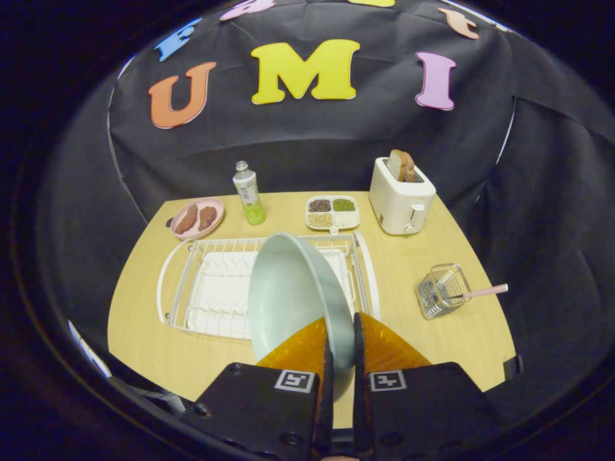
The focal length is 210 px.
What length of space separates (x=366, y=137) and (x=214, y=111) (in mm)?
585

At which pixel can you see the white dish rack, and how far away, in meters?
(213, 289), 0.467 meters

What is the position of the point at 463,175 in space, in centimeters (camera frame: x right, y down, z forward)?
(70.6, -30.8, 72.4)

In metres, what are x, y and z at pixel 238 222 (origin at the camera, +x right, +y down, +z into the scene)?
(-0.236, -0.032, 0.676)

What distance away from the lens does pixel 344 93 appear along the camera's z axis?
1.768 ft

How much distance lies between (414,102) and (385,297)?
75.1 cm

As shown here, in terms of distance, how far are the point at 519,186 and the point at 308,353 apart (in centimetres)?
99.0

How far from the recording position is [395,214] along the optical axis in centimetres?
50.9

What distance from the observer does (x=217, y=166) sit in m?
0.75

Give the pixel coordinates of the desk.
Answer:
[142, 346]

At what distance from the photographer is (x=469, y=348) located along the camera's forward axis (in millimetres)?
276

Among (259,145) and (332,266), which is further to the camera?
(259,145)

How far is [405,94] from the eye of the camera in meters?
0.51

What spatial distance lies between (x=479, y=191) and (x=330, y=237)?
87.7cm

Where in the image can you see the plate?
[291, 294]

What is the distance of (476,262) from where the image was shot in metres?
0.46

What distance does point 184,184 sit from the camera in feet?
2.61

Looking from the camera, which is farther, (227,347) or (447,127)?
(447,127)

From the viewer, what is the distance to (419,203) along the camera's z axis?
46.8cm

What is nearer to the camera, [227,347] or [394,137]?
[227,347]

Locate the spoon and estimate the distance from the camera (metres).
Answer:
[484, 292], 0.255 metres
